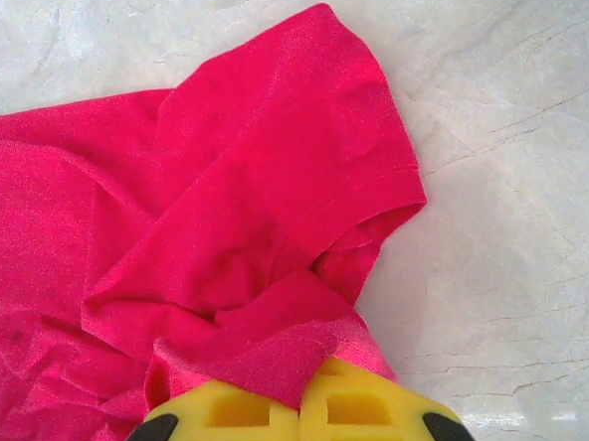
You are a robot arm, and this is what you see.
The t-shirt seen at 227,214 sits 23.8cm from the camera.
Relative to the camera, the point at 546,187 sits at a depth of 19.6cm.
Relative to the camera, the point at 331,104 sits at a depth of 21.9cm.
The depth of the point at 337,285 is 23.0cm.
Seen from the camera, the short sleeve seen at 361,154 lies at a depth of 21.7cm.
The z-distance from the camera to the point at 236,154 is 23.2cm.
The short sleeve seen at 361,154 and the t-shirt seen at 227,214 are 8.7cm apart.
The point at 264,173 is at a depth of 23.3cm.
